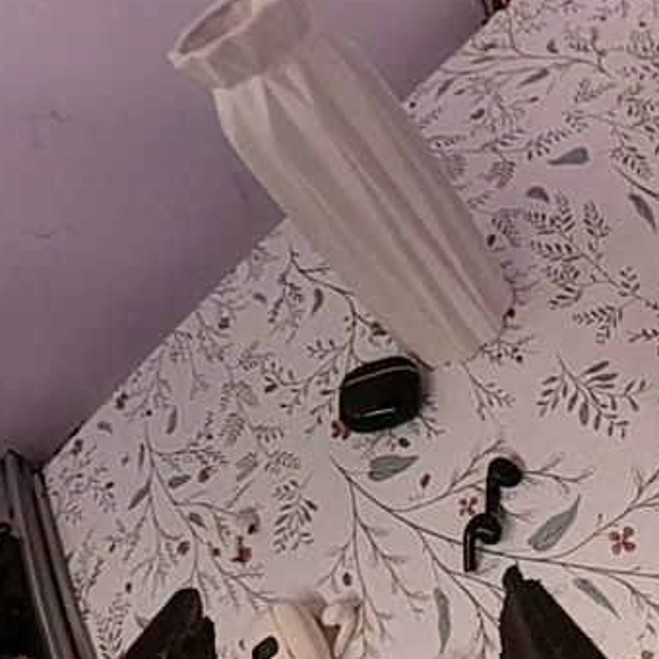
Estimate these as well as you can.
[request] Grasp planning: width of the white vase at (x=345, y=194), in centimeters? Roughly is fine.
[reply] Close to 7 centimeters.
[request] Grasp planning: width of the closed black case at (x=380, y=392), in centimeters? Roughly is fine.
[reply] Close to 5 centimeters.
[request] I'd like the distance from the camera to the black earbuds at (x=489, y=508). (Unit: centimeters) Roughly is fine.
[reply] About 32 centimeters from the camera.
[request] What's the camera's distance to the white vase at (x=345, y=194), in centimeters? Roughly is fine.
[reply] Somewhere near 31 centimeters.
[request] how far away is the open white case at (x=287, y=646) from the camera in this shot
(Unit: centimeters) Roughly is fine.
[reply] I'd say 31 centimeters.
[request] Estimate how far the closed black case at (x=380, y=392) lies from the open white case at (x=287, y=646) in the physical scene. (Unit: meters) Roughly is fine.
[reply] Estimated: 0.16 meters.
